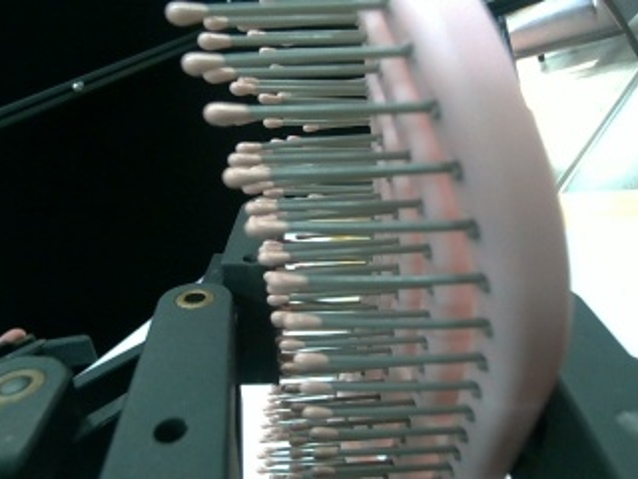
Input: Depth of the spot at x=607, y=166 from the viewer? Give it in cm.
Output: around 182.5 cm
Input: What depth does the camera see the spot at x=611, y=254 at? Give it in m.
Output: around 0.337 m
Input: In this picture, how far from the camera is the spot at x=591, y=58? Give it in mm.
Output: around 3131 mm
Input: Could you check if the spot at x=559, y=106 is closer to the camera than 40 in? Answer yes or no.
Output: no
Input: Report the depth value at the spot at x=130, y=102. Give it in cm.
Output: around 114.2 cm
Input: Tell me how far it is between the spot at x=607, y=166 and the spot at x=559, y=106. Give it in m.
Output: around 0.944 m
